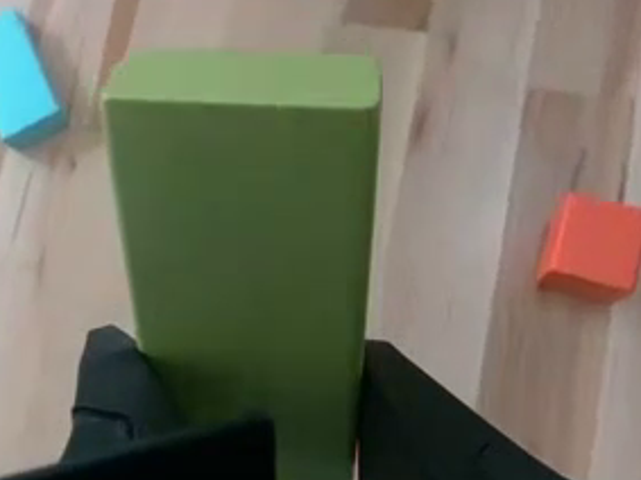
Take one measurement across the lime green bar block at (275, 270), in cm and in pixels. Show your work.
True span ≈ 2.7 cm
Opposite edges: (126, 263), (370, 275)
Span in pixels = sqrt((370 - 126)^2 + (275 - 263)^2) = 244 px
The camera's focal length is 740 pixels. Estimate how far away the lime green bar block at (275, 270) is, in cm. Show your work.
Depth = focal length * true span / span in pixels = 740 * 2.7 / 244 = 8.2 cm
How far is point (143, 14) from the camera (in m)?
0.336
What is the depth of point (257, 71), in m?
0.078
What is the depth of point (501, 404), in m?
0.271
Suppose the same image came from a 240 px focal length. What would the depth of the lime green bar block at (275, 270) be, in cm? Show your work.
Depth = focal length * true span / span in pixels = 240 * 2.7 / 244 = 2.7 cm
